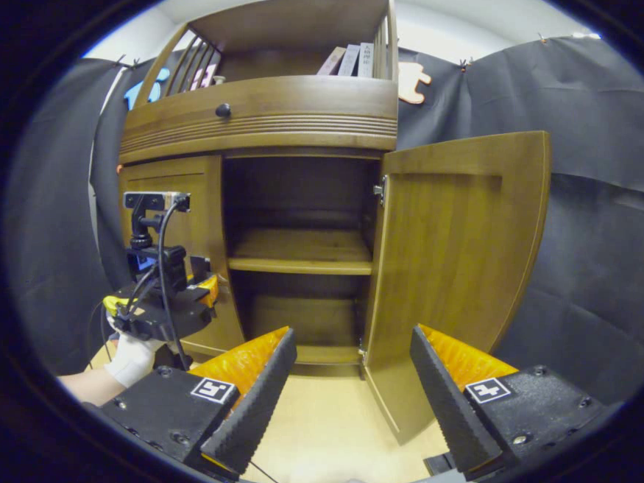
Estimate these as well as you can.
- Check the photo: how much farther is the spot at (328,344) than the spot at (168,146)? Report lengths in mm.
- ~222 mm
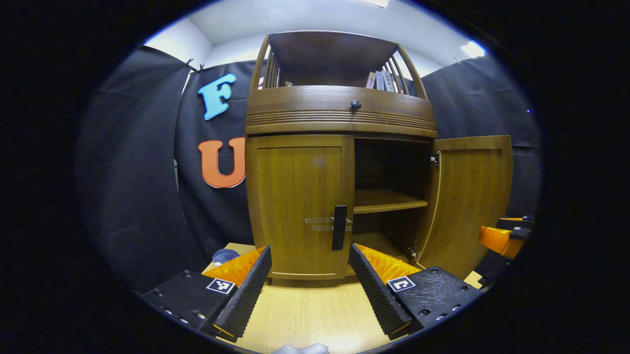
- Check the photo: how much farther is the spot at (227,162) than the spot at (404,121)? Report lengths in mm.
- ~410 mm
